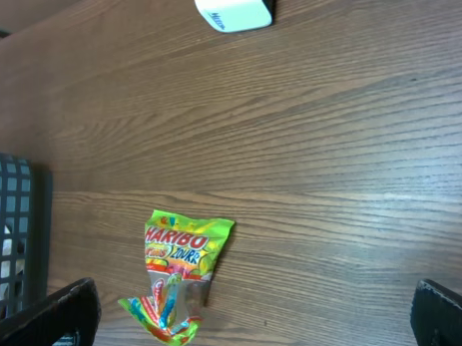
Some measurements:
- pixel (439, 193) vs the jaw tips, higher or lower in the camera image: Higher.
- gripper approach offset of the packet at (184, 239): 26.3 cm.
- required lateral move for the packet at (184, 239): Left.
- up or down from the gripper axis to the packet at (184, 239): Down.
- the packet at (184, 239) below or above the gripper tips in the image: Above.
